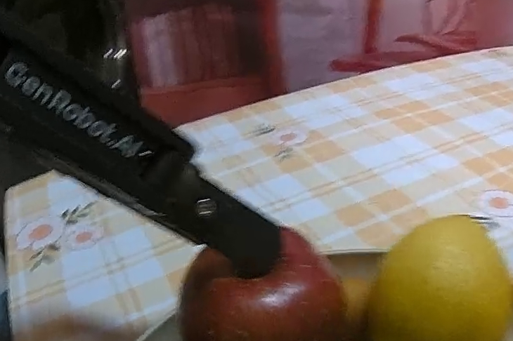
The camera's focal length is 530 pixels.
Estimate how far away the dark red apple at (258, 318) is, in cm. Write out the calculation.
Physical size ≈ 5.7 cm
Edge pixels: (183, 337), (344, 297)
Size in pixels = sqrt((344 - 183)^2 + (337 - 297)^2) = 166 px
Depth = focal length * physical size / size in pixels = 530 * 5.7 / 166 = 18.2 cm
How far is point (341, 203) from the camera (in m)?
0.32
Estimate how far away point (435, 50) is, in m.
0.64
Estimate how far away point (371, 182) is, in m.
0.34
